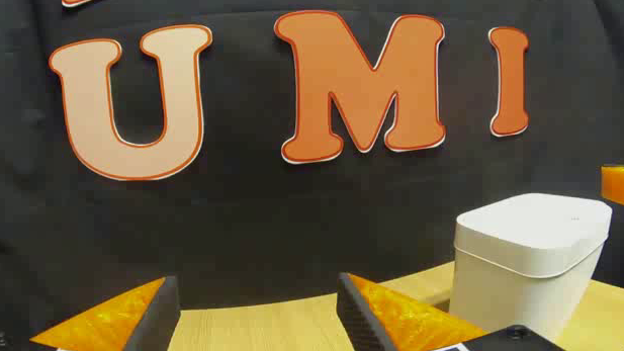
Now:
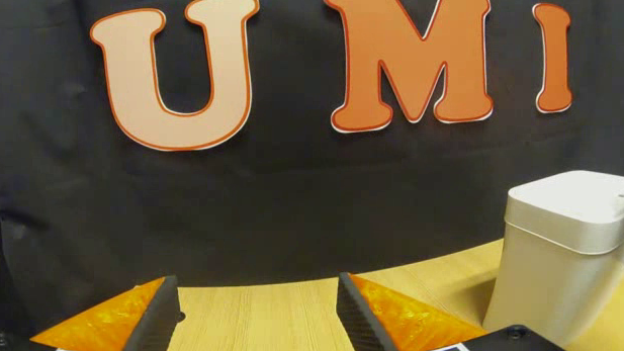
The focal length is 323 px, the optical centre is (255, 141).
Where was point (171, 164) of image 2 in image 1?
[127, 192]
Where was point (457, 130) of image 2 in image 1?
[408, 158]
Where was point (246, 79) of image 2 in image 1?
[198, 111]
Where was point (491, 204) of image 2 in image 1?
[442, 229]
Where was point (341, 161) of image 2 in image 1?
[292, 190]
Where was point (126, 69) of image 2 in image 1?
[83, 99]
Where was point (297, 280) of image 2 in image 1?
[257, 303]
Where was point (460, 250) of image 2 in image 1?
[415, 273]
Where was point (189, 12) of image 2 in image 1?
[144, 44]
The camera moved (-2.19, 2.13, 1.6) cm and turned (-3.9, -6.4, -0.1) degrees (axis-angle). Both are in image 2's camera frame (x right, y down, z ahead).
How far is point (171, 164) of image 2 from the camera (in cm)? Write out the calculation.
Same point in image 1: (127, 192)
Lens distortion: too large to triangulate
Estimated depth ≈ 60.0 cm
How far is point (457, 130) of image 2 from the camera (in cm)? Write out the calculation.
Same point in image 1: (408, 158)
Lens distortion: too large to triangulate
Estimated depth ≈ 54.6 cm
